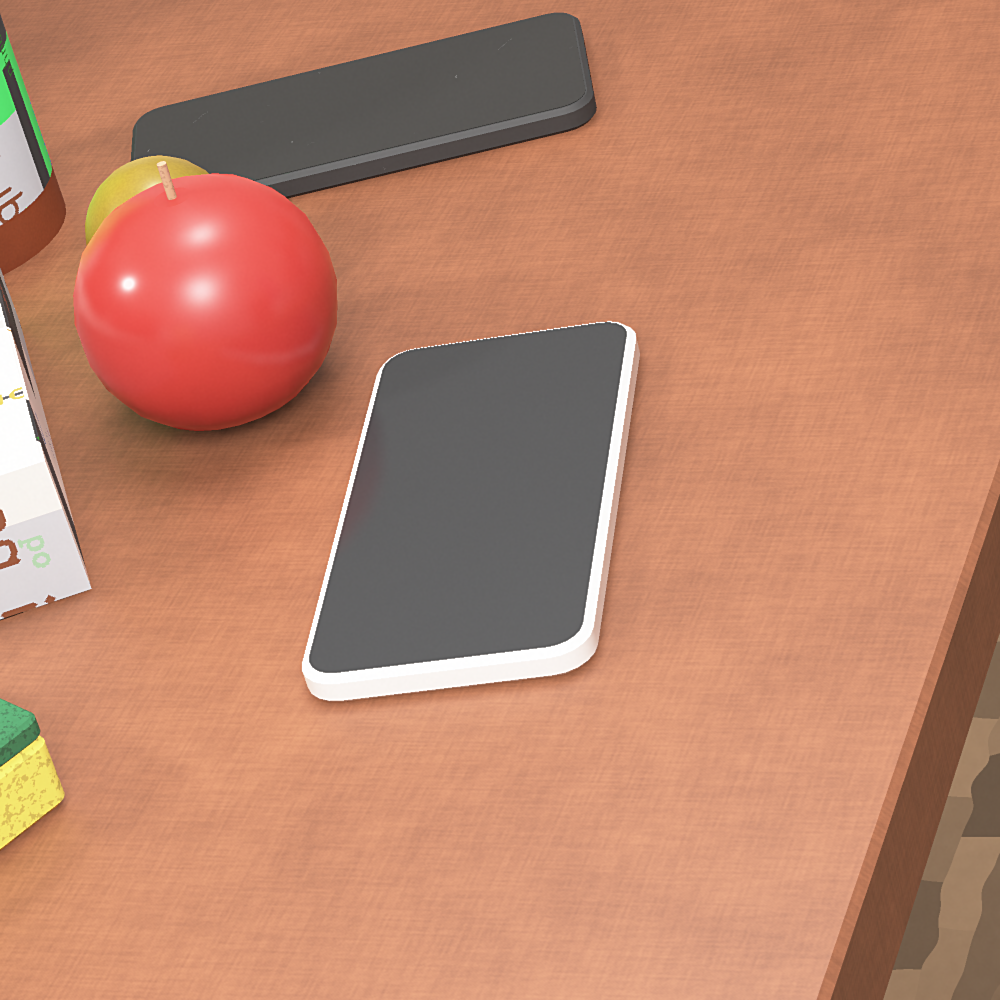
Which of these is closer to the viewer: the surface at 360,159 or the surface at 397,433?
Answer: surface at 397,433
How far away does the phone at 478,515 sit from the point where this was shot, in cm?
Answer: 85.0
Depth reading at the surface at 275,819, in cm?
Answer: 78.1
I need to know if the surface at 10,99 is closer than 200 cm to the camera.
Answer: Yes
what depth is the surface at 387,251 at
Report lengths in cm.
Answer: 99.0
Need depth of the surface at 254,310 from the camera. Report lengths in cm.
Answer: 89.1
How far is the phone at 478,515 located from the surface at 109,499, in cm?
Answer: 11.6
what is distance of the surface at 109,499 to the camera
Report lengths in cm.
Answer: 91.3
